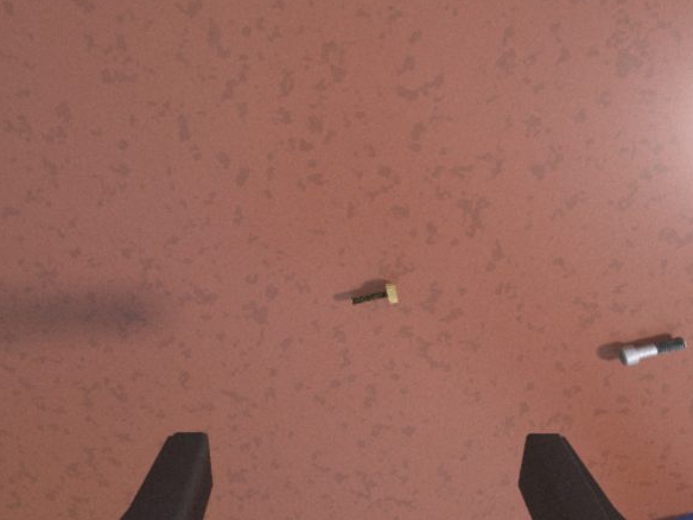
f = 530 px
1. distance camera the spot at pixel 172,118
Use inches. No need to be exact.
9
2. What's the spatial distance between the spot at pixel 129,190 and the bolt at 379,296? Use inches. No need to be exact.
5
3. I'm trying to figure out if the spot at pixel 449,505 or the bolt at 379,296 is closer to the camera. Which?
bolt at 379,296
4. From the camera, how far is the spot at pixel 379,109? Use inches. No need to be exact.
9
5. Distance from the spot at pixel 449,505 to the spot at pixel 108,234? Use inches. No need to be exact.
9
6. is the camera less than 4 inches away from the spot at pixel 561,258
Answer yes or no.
no
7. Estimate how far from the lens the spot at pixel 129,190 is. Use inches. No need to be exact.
9
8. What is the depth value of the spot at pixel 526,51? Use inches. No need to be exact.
8
